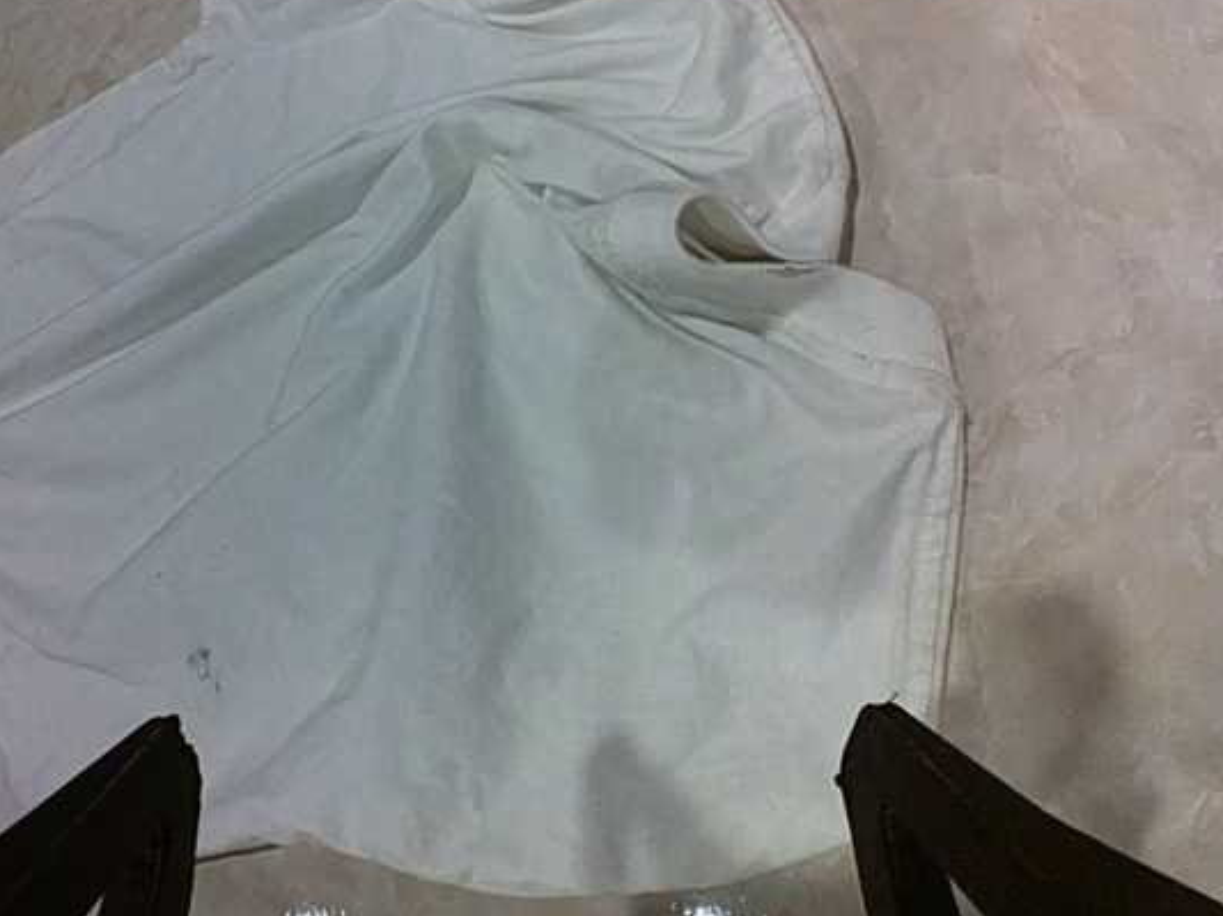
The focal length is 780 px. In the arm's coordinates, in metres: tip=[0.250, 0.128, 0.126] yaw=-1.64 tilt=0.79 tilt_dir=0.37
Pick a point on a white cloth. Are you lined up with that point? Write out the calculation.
White cloth: pixel (329, 405)
Going straight down, the gripper lands at: (689, 665)
Offset right in the image ≈ -0.115 m
Offset up in the image ≈ 0.083 m
Image right, in the arm's axes = (cos(yaw), sin(yaw)) = (cos(-1.64), sin(-1.64)) = (-0.069, -0.998)
Image up, in the arm's axes = (-sin(yaw), cos(yaw)) = (0.998, -0.069)
Move = offset right · image right + offset up · image up = -0.115 · (-0.069, -0.998) + 0.083 · (0.998, -0.069) = (0.091, 0.109) m
Goal = tip + move = (0.250, 0.128) + (0.091, 0.109) = (0.341, 0.237) m
Distance to move = √(0.091² + 0.109²) = 0.142 m
Lined up (within 0.02 m)? 0.142 ≥ 0.02, so no
